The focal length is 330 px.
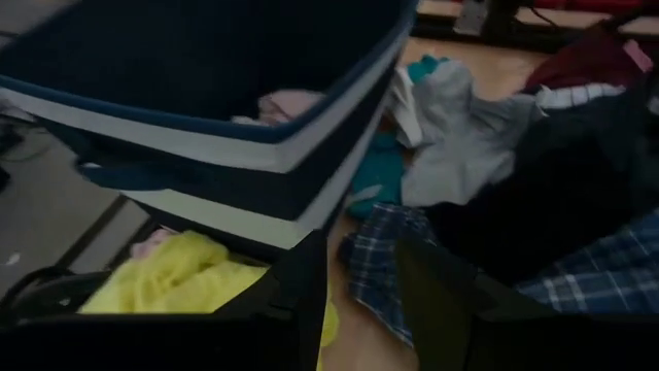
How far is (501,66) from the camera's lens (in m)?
0.63

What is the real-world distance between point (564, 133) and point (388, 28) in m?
0.27

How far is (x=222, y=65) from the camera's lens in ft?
1.60

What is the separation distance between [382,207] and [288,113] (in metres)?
0.20

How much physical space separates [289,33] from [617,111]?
0.47 metres

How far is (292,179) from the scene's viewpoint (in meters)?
0.22

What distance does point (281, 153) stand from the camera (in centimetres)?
19.1

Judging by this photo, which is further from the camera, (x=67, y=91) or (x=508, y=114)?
(x=508, y=114)

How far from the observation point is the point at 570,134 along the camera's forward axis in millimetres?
405

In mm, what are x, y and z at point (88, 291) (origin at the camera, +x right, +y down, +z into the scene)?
(-281, 118, 380)

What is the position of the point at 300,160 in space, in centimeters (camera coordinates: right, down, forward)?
(-2.0, -1.8, 21.1)

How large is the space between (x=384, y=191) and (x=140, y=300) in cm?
30.0

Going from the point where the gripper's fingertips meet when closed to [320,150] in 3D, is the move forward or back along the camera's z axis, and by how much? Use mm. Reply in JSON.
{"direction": "forward", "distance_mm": 121}

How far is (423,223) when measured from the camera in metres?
0.38

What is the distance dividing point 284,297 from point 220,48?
0.49m

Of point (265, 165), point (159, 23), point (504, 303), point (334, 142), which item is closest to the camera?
point (504, 303)

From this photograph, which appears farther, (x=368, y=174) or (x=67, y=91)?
(x=368, y=174)

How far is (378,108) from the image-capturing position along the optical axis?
358 millimetres

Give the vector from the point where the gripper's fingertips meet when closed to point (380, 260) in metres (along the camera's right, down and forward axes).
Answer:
(0.041, 0.056, 0.240)

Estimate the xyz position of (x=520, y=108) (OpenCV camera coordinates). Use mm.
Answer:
(248, -105, 435)

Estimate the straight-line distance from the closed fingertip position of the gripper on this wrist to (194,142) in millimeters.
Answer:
141

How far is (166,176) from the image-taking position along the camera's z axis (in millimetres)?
231

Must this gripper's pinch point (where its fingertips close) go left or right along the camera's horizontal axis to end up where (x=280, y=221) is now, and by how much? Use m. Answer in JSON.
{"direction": "left", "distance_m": 0.051}

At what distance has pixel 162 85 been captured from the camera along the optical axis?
40.2 cm

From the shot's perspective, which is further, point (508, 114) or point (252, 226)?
point (508, 114)

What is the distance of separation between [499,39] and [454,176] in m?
0.41

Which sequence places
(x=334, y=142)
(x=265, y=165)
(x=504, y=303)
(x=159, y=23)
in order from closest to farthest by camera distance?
1. (x=504, y=303)
2. (x=265, y=165)
3. (x=334, y=142)
4. (x=159, y=23)
